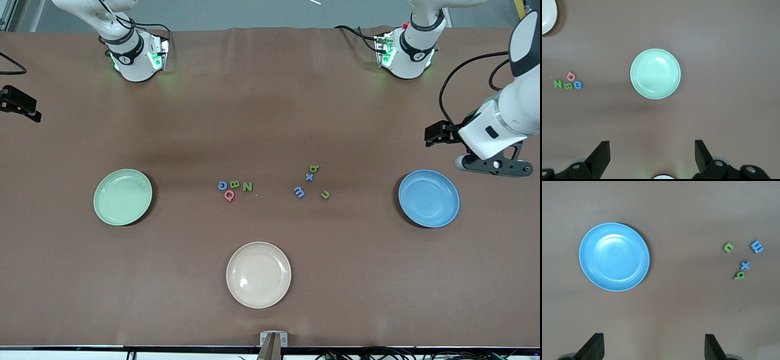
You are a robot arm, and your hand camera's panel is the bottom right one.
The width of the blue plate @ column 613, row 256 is 20.0 centimetres.
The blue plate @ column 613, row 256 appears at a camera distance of 50.6 centimetres.
